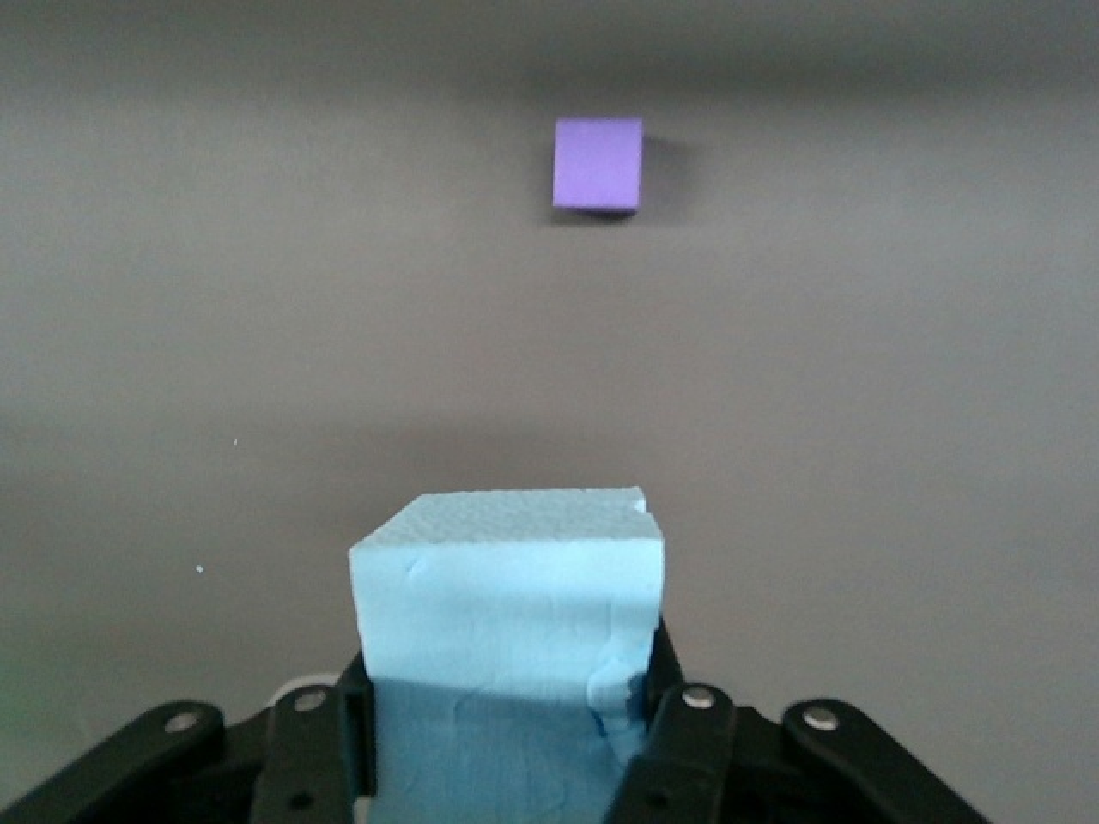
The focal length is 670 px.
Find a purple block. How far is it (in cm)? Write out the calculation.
Location: (596, 153)
Edges: (596, 209), (599, 118)
Apparent span = √((599 − 596)² + (209 − 118)²) = 91 px
Real span ≈ 6.3 cm
Distance from the camera = focal length × real span / apparent span = 670 × 6.3 / 91 = 46.4 cm
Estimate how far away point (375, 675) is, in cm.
12.9
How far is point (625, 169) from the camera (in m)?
0.482
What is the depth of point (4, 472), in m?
0.699
